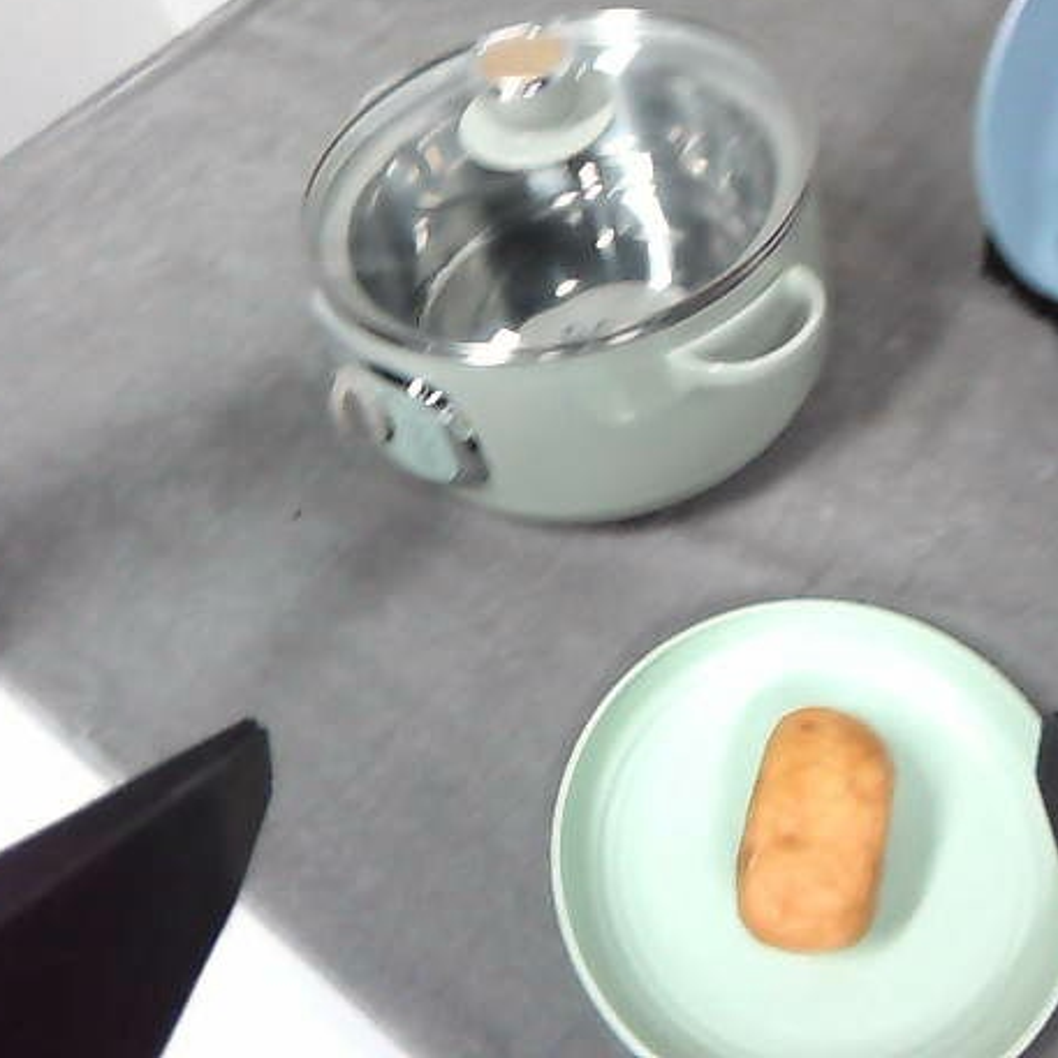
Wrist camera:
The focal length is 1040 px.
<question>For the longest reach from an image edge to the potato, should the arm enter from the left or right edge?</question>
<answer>Left</answer>
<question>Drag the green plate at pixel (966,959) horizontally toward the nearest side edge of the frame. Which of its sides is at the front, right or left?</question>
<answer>Right</answer>
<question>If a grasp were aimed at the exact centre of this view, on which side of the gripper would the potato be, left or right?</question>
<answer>Right</answer>
